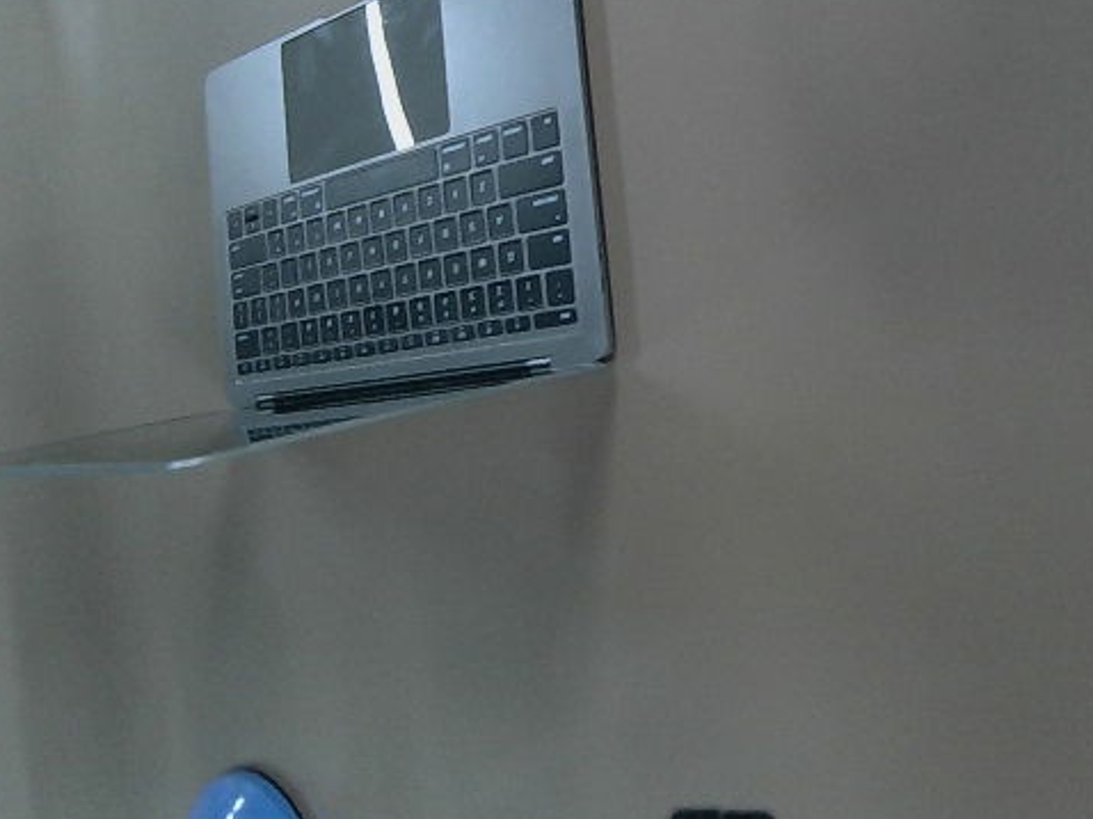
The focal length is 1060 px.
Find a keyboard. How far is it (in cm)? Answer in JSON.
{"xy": [433, 245], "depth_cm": 53.8}
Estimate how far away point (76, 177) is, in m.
0.793
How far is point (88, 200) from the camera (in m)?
0.780
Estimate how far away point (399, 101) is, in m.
0.557
